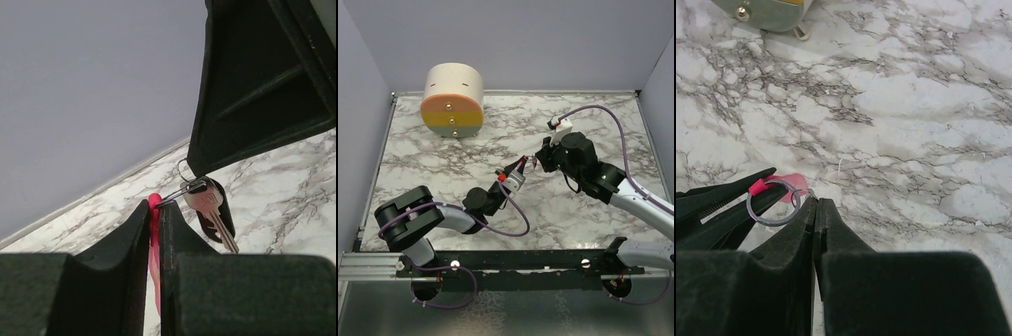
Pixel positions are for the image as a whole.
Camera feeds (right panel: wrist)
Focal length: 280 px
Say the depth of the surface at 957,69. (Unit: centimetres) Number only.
40.8

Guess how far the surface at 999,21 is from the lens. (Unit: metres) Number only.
0.420

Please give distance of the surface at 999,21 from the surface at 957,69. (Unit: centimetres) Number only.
10.2

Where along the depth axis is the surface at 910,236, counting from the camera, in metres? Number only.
0.356

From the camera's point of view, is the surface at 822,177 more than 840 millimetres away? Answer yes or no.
no

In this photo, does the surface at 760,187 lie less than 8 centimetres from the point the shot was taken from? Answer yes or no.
no

